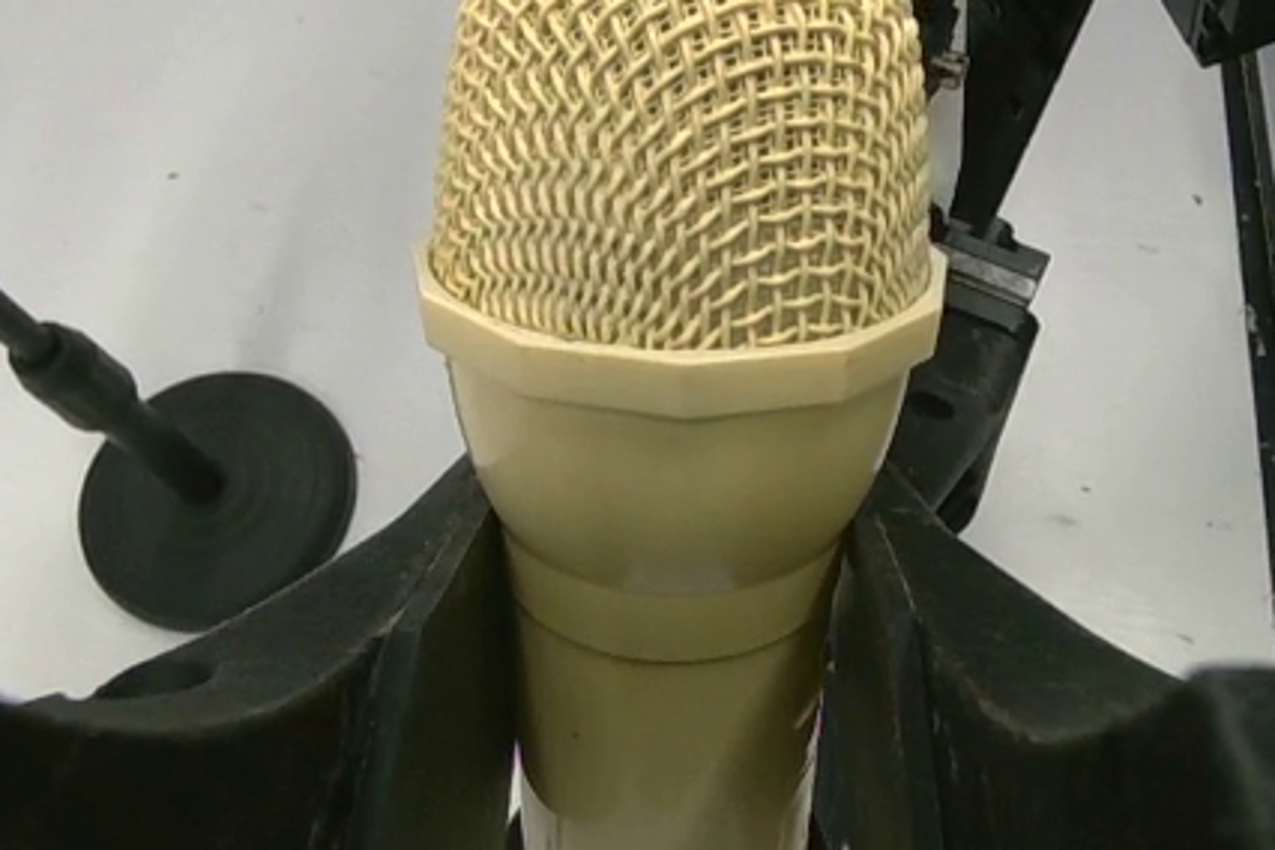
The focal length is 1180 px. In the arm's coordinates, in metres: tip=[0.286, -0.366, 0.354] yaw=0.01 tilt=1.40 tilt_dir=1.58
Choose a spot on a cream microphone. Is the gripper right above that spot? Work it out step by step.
Cream microphone: at (686, 184)
Where the gripper would land: (688, 464)
Error right in the image ≈ 0.002 m
Error up in the image ≈ -0.003 m
Image right, in the arm's axes = (cos(yaw), sin(yaw)) = (cos(0.01), sin(0.01)) = (1.000, 0.010)
Image up, in the arm's axes = (-sin(yaw), cos(yaw)) = (-0.010, 1.000)
Move = error right × image right + error up × image up = 0.002 × (1.000, 0.010) + (-0.003) × (-0.010, 1.000) = (0.002, -0.003) m
Goal = tip + move = (0.286, -0.366) + (0.002, -0.003) = (0.288, -0.369) m
Distance to move = √(0.002² + (-0.003)²) = 0.004 m
Lined up (within 0.02 m)? 0.004 < 0.02, so yes
